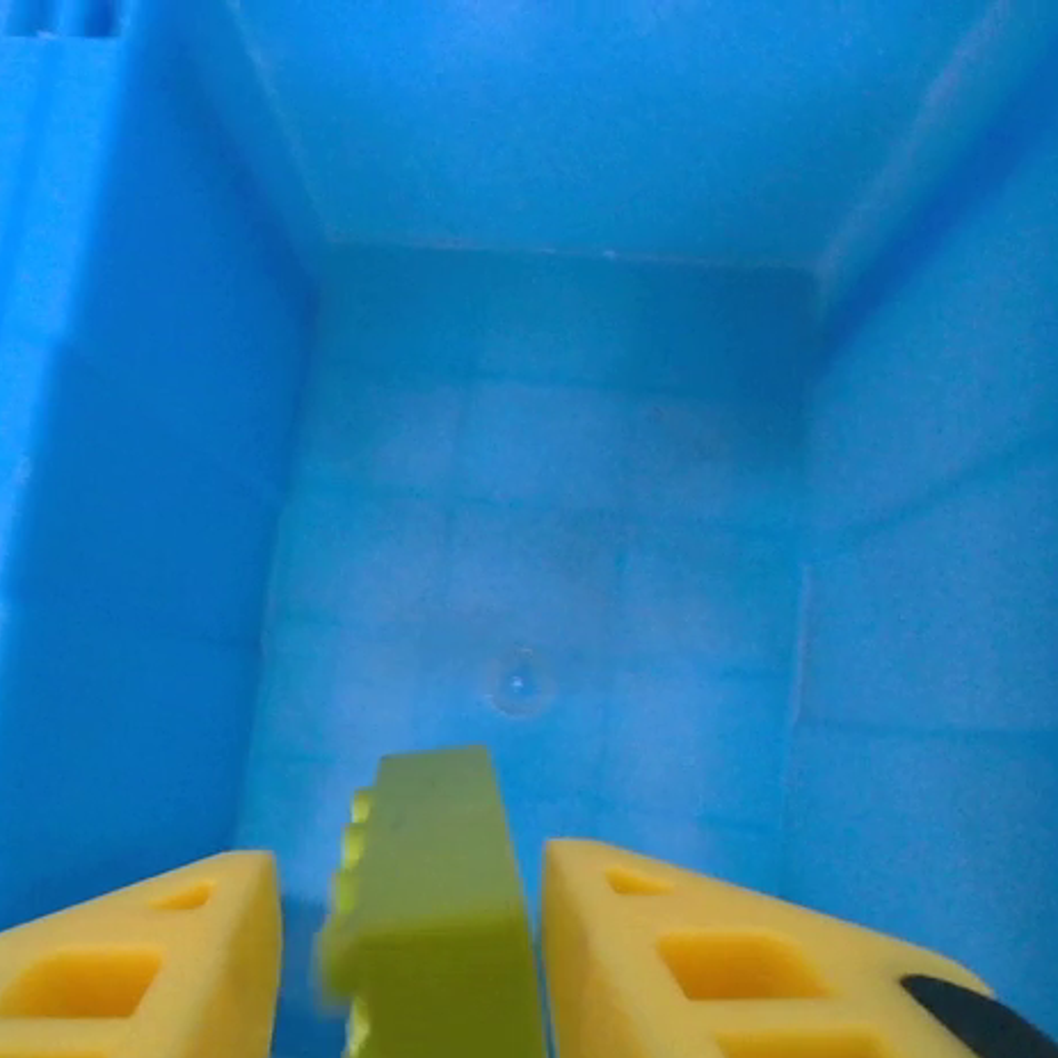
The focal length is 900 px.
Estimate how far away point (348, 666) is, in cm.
21.8
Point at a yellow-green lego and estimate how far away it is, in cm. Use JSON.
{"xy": [430, 917], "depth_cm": 9.4}
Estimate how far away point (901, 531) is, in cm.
15.6
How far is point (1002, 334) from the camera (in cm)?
12.9
